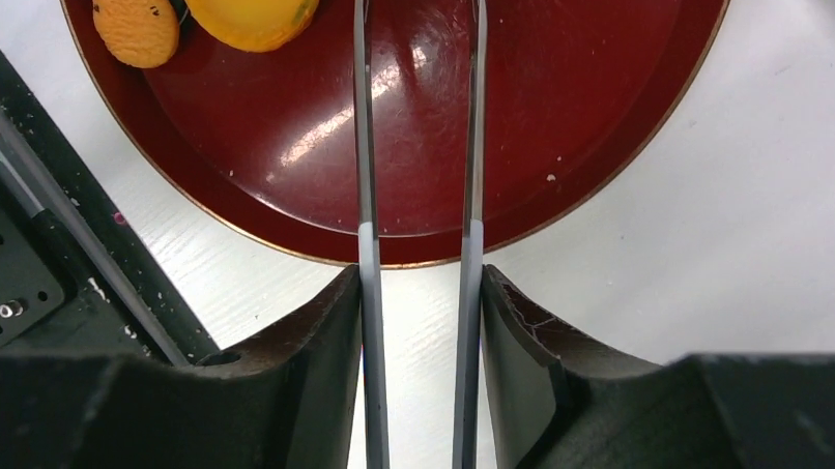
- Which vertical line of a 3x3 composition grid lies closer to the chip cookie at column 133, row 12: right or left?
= left
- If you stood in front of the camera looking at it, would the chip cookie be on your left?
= no
